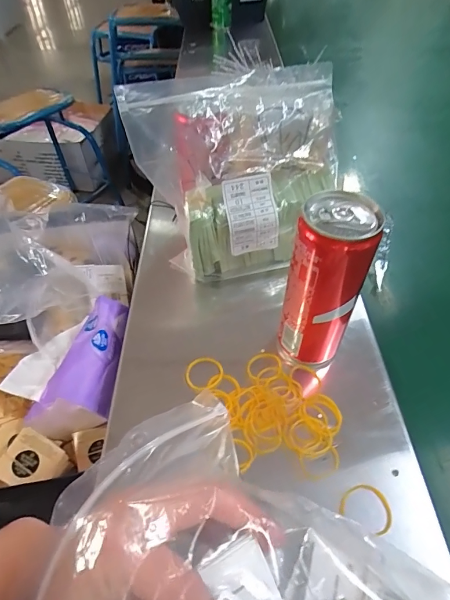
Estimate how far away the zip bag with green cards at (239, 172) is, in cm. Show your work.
Edges: (120, 116), (334, 116)
True span ≈ 22.7 cm
Span in the image = 334 - 120 = 214 px
Focal length ≈ 380 px
Distance = focal length · true span / span in the image = 380 · 22.7 / 214 = 40.3 cm
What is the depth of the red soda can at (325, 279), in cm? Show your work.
Edges: (353, 192), (290, 361)
True span ≈ 14.4 cm
Span in the image = √((353 - 290)² + (361 - 192)²) = 180 px
Distance = focal length · true span / span in the image = 380 · 14.4 / 180 = 30.4 cm
